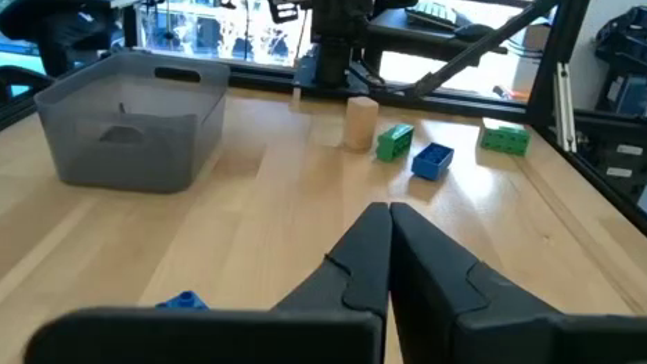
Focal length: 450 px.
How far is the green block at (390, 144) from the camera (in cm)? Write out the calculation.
Real size ≈ 5.6 cm
Edge pixels: (376, 153), (412, 133)
Apparent size = √((412 − 376)² + (153 − 133)²) = 41 px
Distance = focal length × real size ÷ apparent size = 450 × 5.6 ÷ 41 = 61.5 cm
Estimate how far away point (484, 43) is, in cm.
75.2
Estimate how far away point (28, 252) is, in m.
0.359
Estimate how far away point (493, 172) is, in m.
0.603
